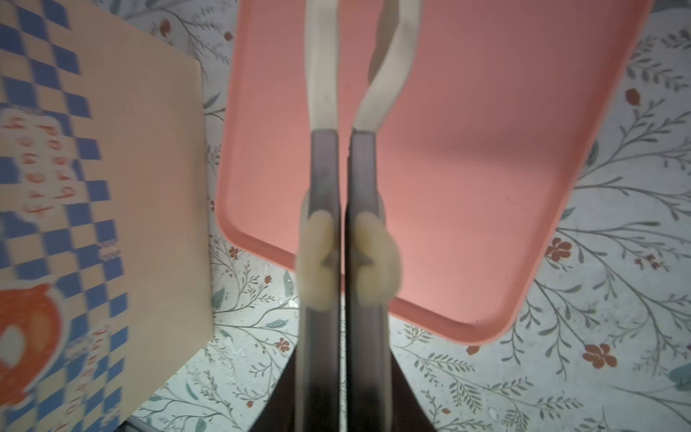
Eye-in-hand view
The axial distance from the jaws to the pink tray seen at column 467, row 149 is 110 millimetres.
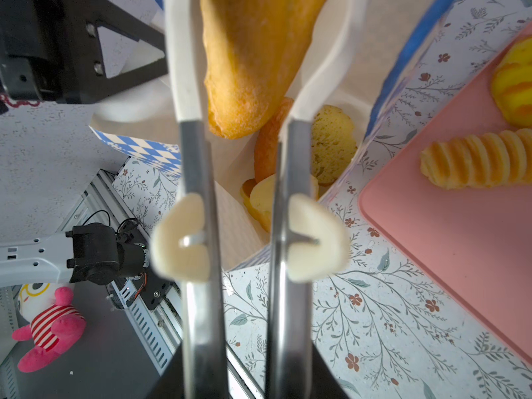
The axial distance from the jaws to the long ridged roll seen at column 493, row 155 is 194 millimetres.
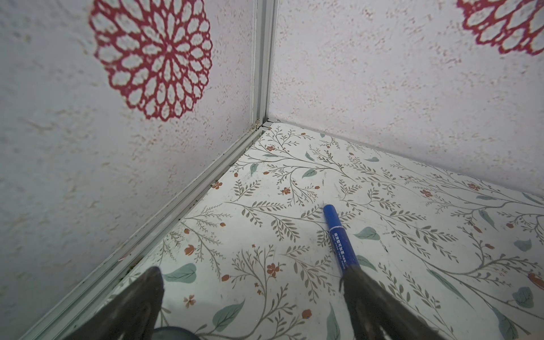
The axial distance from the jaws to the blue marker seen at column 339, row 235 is 100 millimetres.
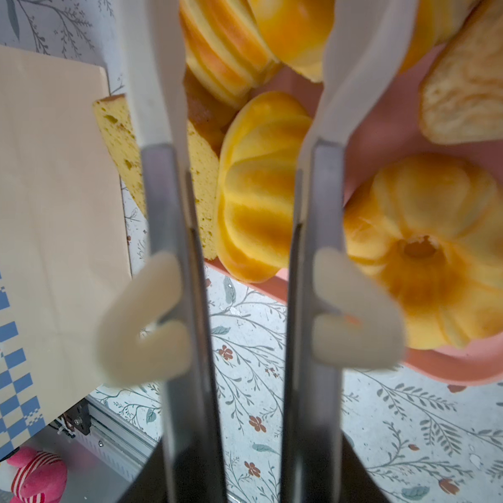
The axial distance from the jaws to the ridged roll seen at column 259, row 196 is 58 millimetres.
